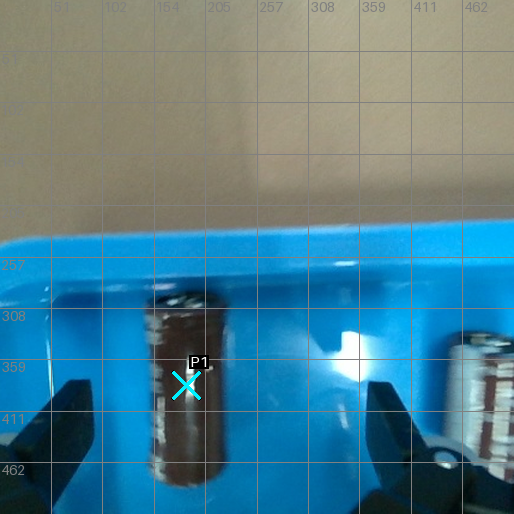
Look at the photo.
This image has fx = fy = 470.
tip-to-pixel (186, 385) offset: Left by 12mm, up by 16mm and back by 18mm
